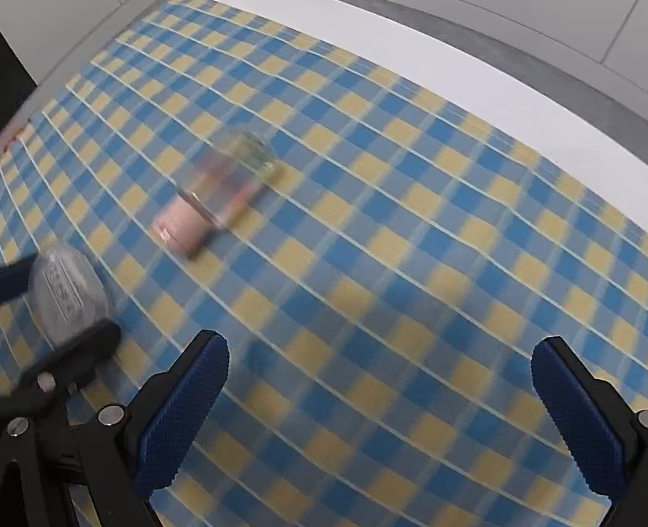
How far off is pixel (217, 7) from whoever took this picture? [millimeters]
226 mm

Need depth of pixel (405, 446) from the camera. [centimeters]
13 cm

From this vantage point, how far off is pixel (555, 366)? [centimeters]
9 cm

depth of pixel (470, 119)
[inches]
7 in

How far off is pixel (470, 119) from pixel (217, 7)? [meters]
0.20 m

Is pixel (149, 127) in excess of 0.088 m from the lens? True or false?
True

